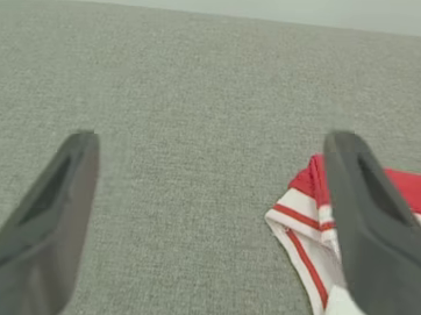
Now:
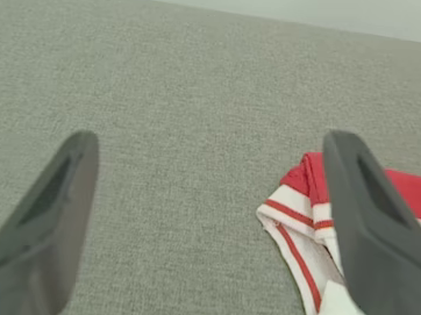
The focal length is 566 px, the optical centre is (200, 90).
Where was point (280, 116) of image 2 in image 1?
[344, 126]
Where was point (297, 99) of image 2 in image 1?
[359, 107]
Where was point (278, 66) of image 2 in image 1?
[335, 74]
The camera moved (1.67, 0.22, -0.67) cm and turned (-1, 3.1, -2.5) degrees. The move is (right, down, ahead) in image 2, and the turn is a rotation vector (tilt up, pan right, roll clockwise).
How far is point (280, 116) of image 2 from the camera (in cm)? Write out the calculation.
Same point in image 1: (344, 126)
Lens distortion: small
Corrected for the turn = (344, 126) rotated by (1, -3.1, 2.5) degrees = (310, 121)
Shift in x = 310 - 280 = 30 px
Pixels from centre = 310 - 200 = 110 px
Depth = (focal length × move right - pixels from centre × move ahead) / shift = (566 × 1.67 - 110 × (-0.67)) / 30 = (945.22 - (-73.7)) / 30 = 1018.92 / 30 = 34.0 cm
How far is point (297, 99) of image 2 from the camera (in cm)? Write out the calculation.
Same point in image 1: (359, 107)
Lens distortion: small
Corrected for the turn = (359, 107) rotated by (1, -3.1, 2.5) degrees = (326, 103)
Shift in x = 326 - 297 = 29 px
Pixels from centre = 326 - 200 = 126 px
Depth = (focal length × move right - pixels from centre × move ahead) / shift = (566 × 1.67 - 126 × (-0.67)) / 29 = (945.22 - (-84.42)) / 29 = 1029.64 / 29 = 35.5 cm
